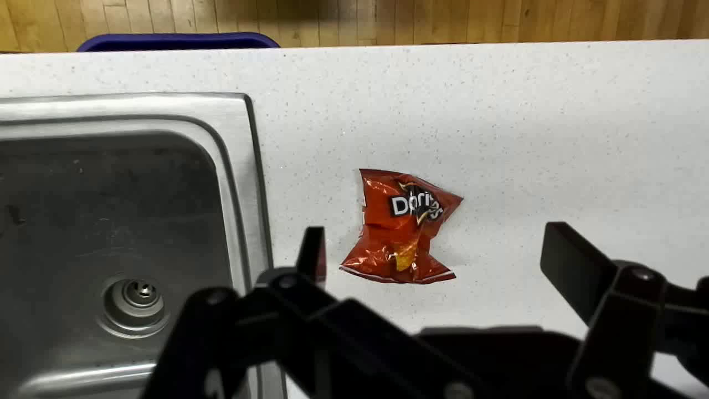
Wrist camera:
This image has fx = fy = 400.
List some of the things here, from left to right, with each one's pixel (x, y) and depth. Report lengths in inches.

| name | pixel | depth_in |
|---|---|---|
| stainless steel sink | [114, 210] | 22.2 |
| red Doritos chip bag | [402, 213] | 17.6 |

